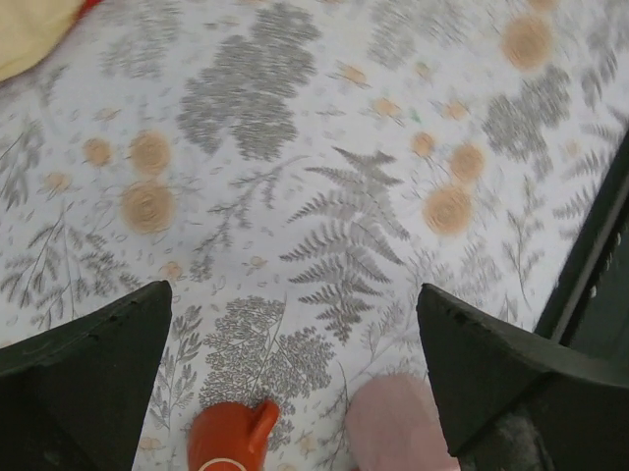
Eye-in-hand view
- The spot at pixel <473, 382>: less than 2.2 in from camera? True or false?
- False.
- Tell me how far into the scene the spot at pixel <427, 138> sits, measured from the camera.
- Looks like 13.4 in.
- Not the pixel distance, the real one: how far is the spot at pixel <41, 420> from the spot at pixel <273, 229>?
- 10.4 in
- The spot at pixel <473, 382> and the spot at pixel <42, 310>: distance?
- Roughly 13.0 in.
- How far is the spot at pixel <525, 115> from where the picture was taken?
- The camera is 13.7 in from the spot at pixel <525, 115>.
